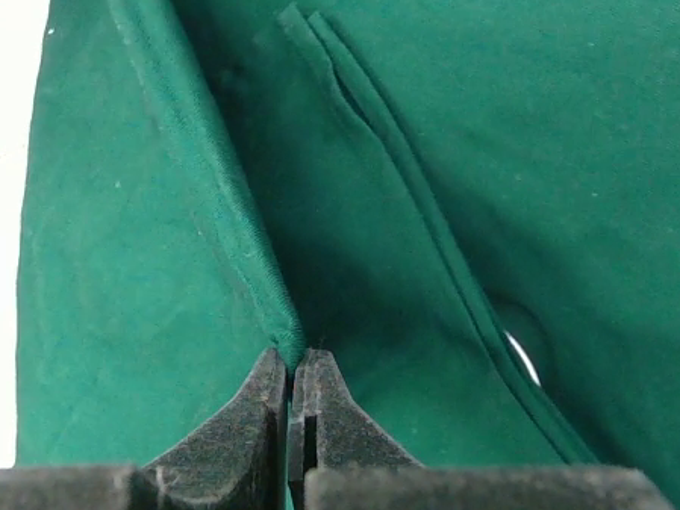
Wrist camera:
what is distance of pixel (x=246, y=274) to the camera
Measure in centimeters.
18.6
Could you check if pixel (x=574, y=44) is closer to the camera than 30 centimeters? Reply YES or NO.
YES
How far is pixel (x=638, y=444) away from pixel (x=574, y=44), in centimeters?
12.4
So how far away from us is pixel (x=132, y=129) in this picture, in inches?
9.3
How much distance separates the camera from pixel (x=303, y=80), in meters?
0.229
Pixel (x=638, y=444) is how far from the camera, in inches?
7.3
